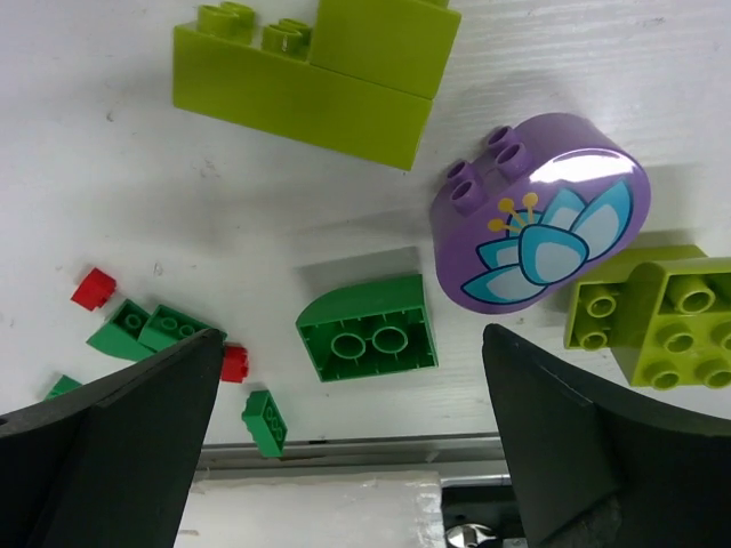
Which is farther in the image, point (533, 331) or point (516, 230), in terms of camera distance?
point (533, 331)

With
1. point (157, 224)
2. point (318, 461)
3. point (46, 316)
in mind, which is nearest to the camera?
point (157, 224)

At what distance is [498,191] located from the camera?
0.407ft

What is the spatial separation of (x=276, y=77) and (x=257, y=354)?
13.3 centimetres

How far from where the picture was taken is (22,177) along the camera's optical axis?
0.162 meters

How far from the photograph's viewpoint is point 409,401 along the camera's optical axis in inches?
8.63

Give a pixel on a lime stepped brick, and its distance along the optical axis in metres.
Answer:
(314,69), 0.107 metres

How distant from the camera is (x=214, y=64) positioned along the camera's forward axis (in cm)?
10.7

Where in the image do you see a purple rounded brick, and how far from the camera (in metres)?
(537, 210), 0.124 metres

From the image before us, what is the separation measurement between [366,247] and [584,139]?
82 millimetres

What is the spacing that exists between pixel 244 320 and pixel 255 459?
10.9 cm

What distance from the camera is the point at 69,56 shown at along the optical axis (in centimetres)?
13.7

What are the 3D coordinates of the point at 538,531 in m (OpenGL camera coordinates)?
(0.039, -0.058, -0.102)

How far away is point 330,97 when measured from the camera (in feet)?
0.361

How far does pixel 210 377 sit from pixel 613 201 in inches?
4.97

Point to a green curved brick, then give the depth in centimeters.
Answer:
[371, 333], 16.8 centimeters

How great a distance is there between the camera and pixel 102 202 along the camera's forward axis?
0.545 feet

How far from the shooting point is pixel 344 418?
0.229 metres

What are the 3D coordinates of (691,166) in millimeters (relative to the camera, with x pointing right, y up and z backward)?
(106, 36, -146)

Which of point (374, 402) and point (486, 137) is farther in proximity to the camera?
point (374, 402)
